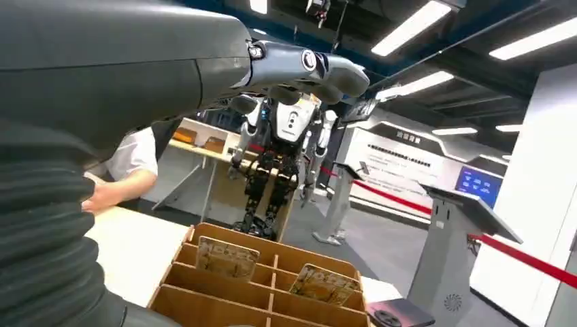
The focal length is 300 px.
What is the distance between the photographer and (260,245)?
32.5 cm

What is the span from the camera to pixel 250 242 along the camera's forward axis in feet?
1.070
